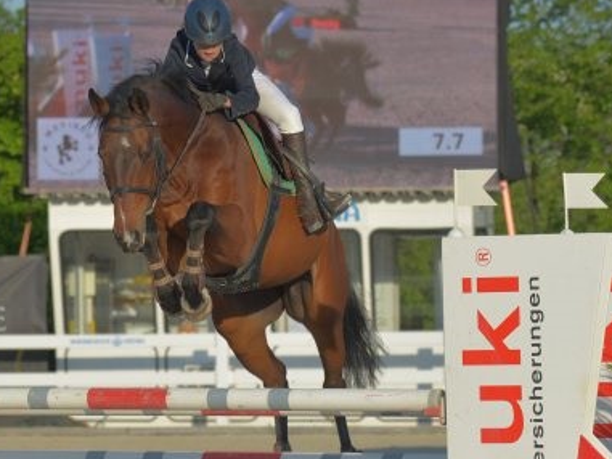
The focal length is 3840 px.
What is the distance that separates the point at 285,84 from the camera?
41.8m

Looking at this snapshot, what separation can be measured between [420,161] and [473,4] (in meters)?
1.82

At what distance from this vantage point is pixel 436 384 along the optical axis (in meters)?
38.5

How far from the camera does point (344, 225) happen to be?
1674 inches

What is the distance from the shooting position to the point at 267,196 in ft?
51.6

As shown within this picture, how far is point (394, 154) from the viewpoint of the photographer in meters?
42.2

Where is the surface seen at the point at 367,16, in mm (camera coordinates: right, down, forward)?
(673, -2348, 42429)

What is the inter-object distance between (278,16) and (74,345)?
4552 millimetres

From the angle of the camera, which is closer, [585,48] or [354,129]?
[354,129]

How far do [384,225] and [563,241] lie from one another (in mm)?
30760

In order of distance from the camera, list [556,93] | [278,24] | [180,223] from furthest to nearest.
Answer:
[556,93] → [278,24] → [180,223]

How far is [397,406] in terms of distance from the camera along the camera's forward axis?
39.4 feet

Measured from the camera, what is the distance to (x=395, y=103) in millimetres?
42265

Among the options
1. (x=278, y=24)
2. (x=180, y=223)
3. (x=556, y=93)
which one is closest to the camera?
(x=180, y=223)

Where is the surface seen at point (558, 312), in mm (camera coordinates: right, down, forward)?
(768, 252, 11708)

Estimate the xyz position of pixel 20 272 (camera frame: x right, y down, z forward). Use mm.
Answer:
(-3198, 476, 42916)

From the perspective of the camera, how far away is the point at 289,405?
12221 mm

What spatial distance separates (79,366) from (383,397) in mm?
29843

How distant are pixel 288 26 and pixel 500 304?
30.3 meters

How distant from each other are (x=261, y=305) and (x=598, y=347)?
501 centimetres

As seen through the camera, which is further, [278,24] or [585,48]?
[585,48]

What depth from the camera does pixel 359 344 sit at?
17080mm
